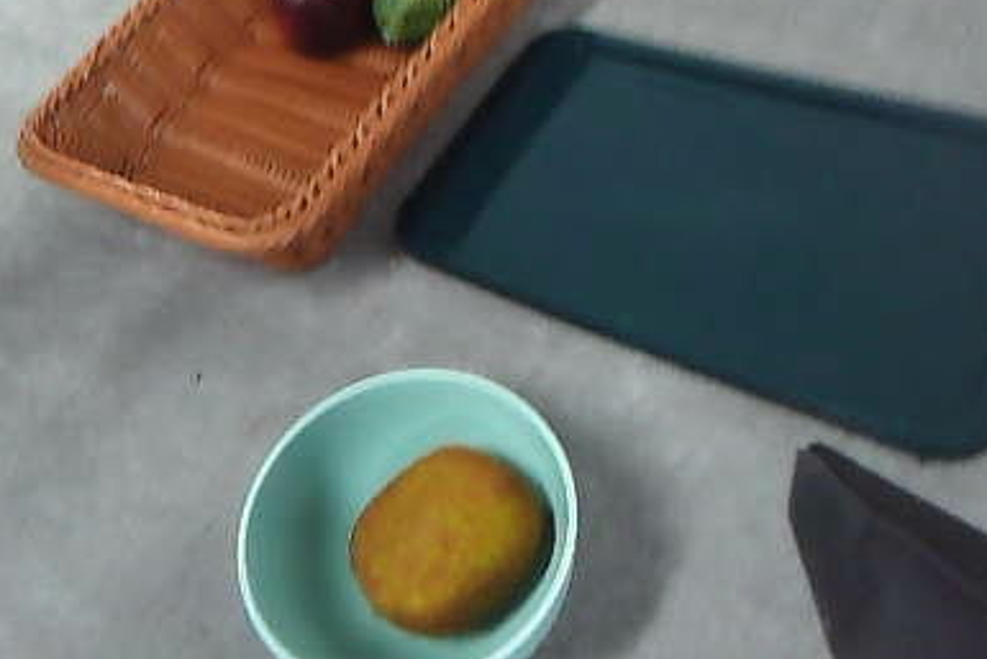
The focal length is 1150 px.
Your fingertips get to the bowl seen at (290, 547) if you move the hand 2.9 centimetres to the left, 20.2 centimetres down and 25.1 centimetres forward.
